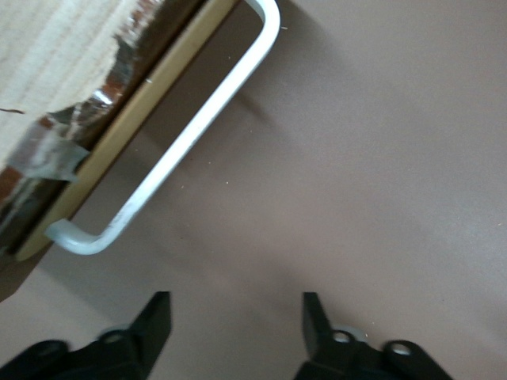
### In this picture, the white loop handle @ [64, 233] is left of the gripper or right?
Left, I think.

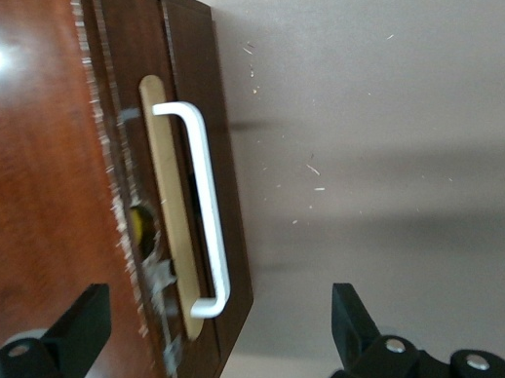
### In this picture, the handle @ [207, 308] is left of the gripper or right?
Left, I think.

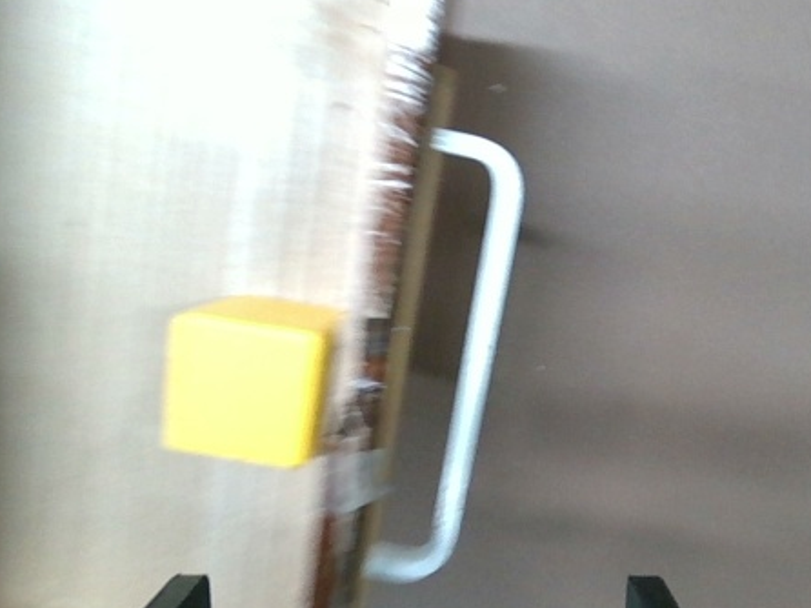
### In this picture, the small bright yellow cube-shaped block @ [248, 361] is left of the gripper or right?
Left, I think.

